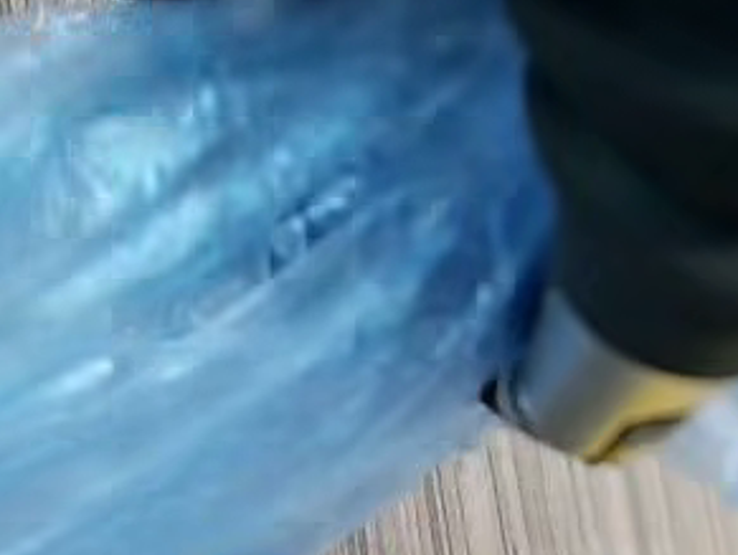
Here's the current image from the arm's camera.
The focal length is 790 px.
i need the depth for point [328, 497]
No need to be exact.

5 inches

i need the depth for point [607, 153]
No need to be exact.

3 inches

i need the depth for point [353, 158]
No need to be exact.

4 inches

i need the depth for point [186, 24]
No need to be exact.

4 inches

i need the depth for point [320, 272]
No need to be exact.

4 inches

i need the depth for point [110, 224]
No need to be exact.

4 inches

